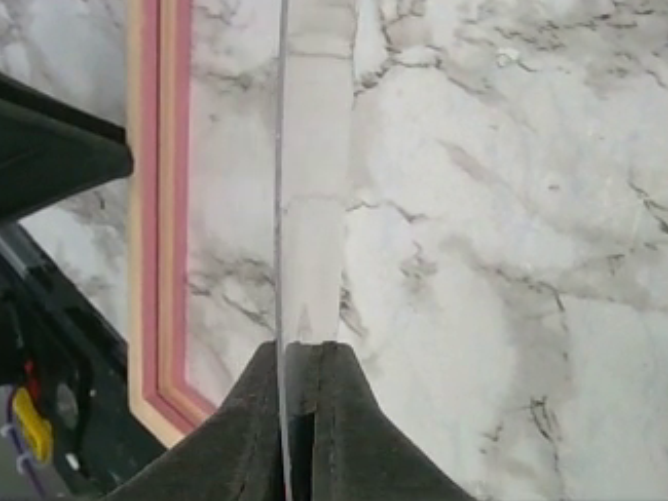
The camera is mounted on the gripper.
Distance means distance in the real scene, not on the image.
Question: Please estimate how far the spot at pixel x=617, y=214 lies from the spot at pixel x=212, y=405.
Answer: 23.4 cm

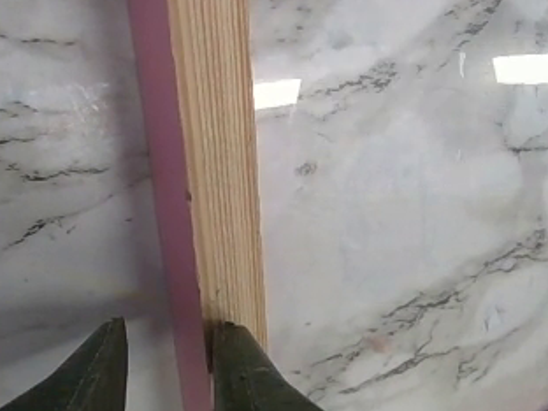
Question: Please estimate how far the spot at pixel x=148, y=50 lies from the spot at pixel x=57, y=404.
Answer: 6.8 cm

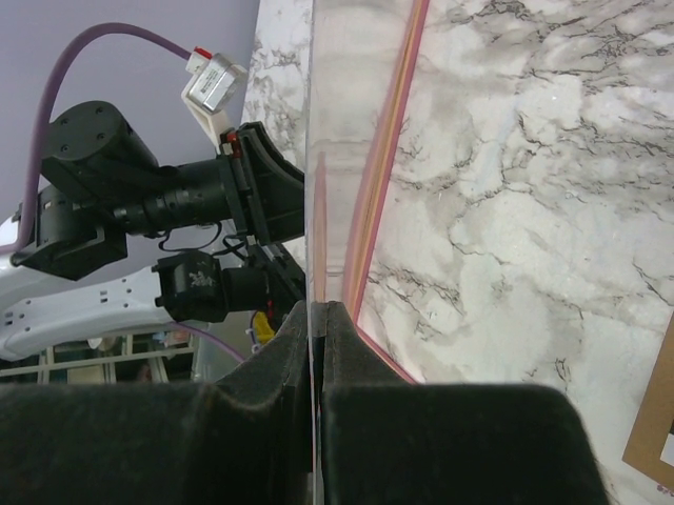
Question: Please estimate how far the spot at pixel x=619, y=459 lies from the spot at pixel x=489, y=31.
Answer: 27.3 cm

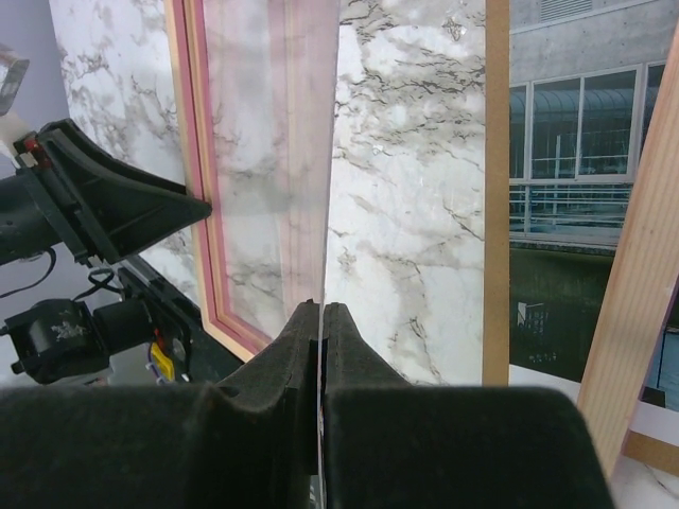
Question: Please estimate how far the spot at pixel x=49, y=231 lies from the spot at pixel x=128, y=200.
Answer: 5.9 cm

